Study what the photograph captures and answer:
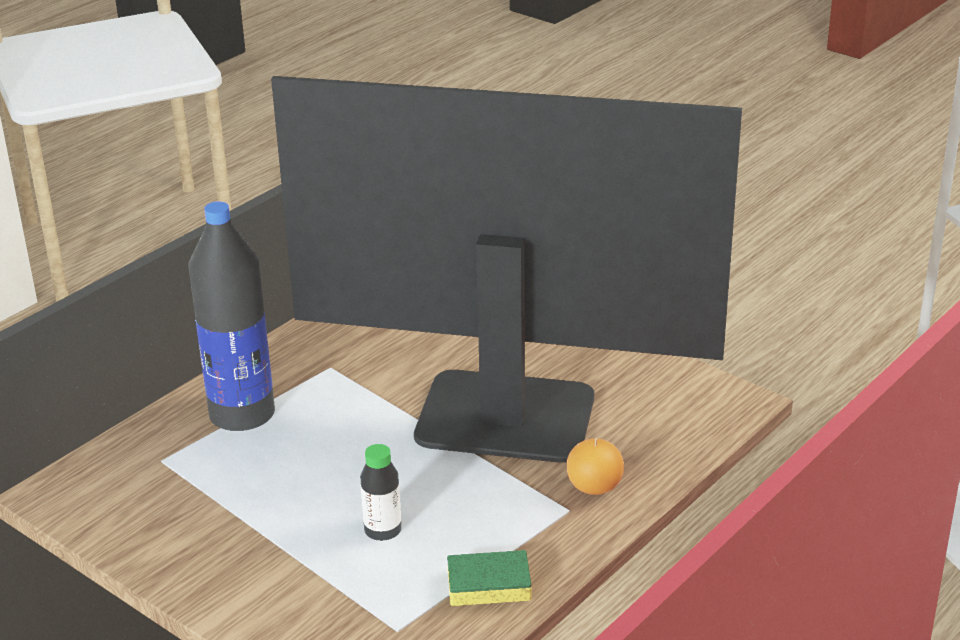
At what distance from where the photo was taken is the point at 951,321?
185.2 cm

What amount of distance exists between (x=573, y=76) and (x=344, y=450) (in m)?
2.555

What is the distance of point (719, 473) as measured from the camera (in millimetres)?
2073

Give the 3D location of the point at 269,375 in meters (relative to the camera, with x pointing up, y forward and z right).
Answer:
(-0.073, 2.133, -0.275)

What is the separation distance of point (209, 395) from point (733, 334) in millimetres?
1548

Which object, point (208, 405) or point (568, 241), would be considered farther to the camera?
point (208, 405)

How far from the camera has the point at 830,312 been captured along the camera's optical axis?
3.460m

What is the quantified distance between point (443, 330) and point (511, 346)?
3.83 inches

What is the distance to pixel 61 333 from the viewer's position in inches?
86.90

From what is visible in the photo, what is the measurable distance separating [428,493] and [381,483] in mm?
131

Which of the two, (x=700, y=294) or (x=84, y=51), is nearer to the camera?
(x=700, y=294)

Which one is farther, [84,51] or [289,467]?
[84,51]

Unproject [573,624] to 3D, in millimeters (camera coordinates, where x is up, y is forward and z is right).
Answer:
(-502, 2689, 154)

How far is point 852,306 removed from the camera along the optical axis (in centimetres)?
347.7

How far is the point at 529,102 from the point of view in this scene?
1889 mm

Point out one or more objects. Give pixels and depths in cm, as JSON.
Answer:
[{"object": "bottle", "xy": [380, 494], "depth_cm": 191.1}, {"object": "monitor", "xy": [509, 236], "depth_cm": 199.3}]

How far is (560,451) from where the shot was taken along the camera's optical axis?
81.55 inches

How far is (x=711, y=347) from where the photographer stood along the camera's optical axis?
2023 mm
